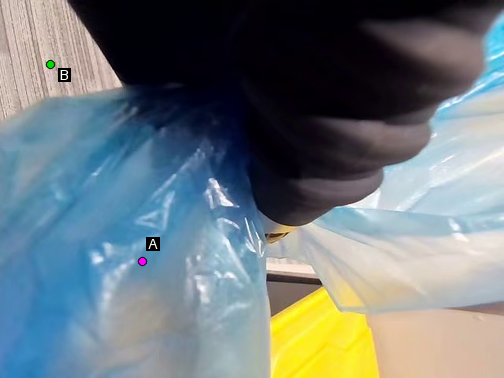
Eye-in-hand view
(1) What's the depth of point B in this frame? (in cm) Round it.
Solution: Roughly 51 cm.
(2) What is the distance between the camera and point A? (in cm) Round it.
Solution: Roughly 10 cm.
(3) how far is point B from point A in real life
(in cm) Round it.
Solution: Roughly 65 cm.
